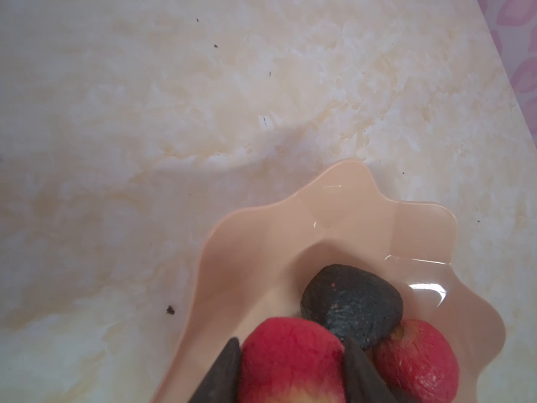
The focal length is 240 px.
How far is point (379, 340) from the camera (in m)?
0.171
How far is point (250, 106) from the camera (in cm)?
22.0
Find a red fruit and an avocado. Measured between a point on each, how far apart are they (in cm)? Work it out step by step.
Red fruit: at (417, 364), depth ≈ 16.3 cm
Avocado: at (352, 302), depth ≈ 15.7 cm
Gap in the image plane ≈ 6.2 cm
Depth gap = 16.3 - 15.7 = 0.6 cm
Total distance = sqrt(gap in the image plane^2 + depth gap^2) = sqrt(6.2^2 + 0.6^2) = 6.2 cm
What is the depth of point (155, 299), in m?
0.167
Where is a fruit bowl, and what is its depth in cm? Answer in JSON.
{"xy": [269, 245], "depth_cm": 16.5}
